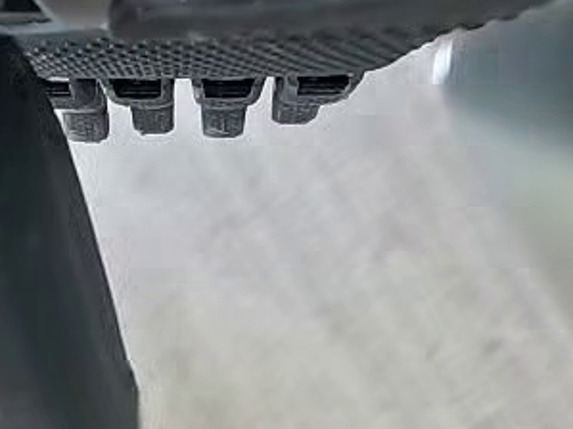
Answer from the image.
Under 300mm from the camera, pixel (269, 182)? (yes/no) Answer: No
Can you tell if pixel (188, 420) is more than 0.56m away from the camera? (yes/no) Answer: Yes
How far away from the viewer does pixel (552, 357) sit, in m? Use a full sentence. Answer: The estimated depth of pixel (552, 357) from the camera is 0.743m.
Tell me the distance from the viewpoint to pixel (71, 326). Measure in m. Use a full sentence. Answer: The range from the camera to pixel (71, 326) is 0.057m.
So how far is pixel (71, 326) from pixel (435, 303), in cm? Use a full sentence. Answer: Pixel (435, 303) lies at a distance from pixel (71, 326) of about 74.4cm.
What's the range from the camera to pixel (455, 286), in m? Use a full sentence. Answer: Relative to the camera, pixel (455, 286) sits at a depth of 0.750m.
